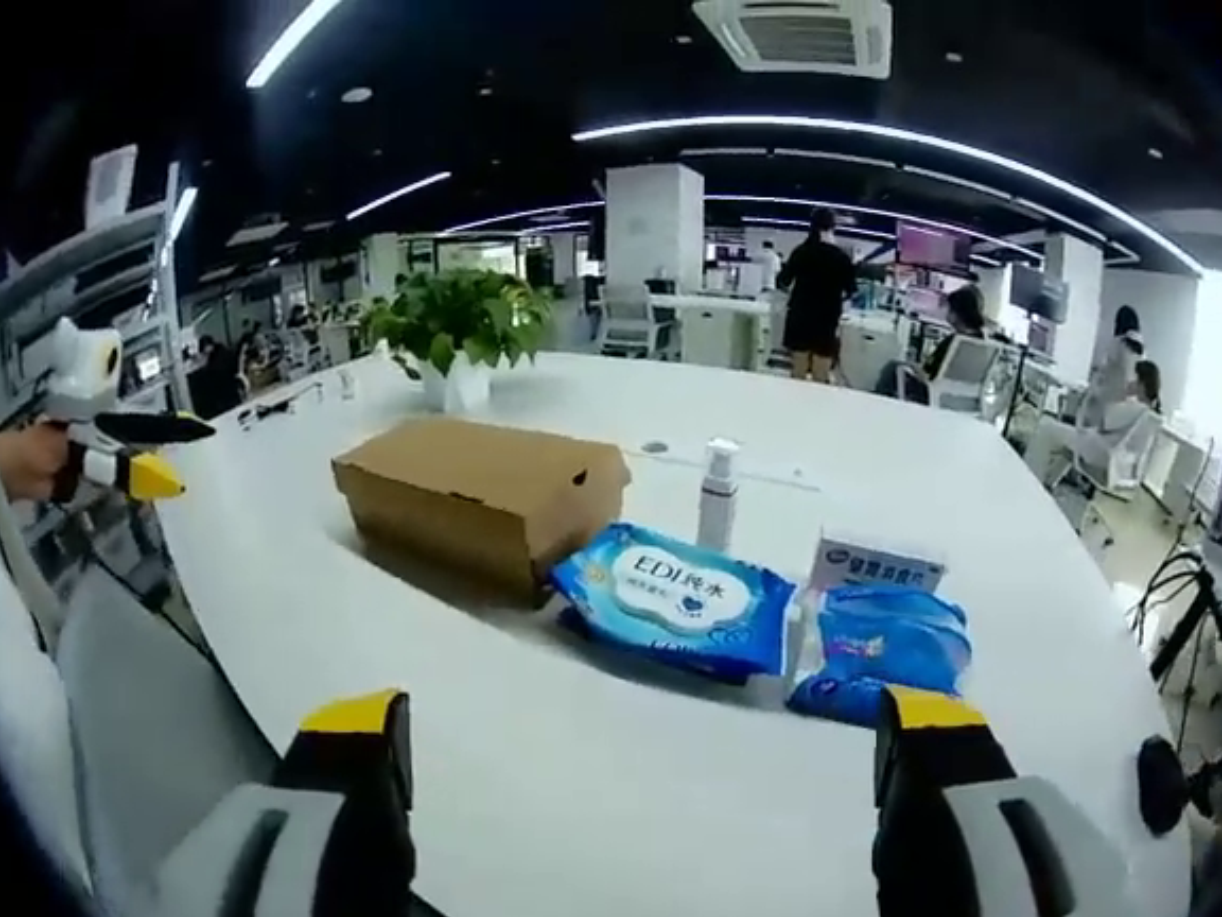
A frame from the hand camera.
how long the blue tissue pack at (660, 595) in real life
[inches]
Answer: 7in.
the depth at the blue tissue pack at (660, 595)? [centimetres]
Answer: 33cm.
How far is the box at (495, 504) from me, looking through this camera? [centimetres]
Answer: 33cm.
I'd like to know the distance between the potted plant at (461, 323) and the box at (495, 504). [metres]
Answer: 0.56m.
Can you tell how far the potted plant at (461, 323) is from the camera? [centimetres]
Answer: 73cm.
